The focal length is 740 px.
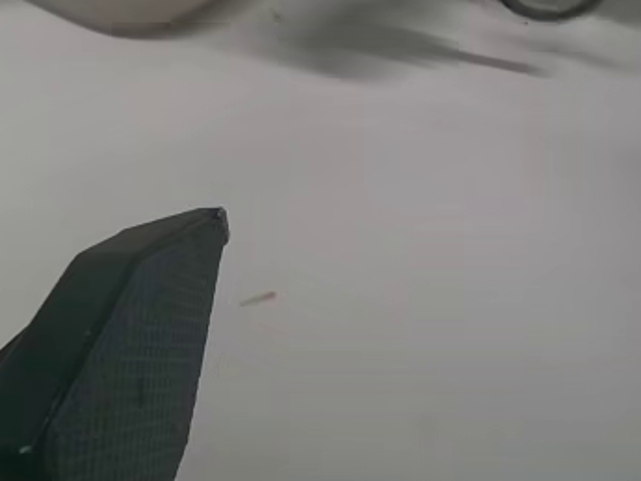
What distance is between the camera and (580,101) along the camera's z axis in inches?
11.87

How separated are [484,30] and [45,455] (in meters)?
0.300

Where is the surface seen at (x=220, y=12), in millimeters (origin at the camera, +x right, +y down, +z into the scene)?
(-45, -104, 333)

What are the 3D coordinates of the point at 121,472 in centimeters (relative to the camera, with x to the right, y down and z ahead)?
(-1.8, 2.1, 7.3)

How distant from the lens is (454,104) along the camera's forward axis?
30.3 centimetres

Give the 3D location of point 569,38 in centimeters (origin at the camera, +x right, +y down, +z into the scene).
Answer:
(11.4, -9.3, 31.9)

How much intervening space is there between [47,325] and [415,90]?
0.836ft

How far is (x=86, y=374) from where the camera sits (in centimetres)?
6.7

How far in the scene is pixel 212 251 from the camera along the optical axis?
10.1cm

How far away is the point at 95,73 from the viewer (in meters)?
0.318

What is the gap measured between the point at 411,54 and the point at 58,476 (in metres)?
0.279

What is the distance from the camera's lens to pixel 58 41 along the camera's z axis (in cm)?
32.7

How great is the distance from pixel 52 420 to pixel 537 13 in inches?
12.10

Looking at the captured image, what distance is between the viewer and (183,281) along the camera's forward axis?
0.088 metres

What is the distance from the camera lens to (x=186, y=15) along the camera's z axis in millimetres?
332

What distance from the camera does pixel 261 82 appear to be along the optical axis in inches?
12.29
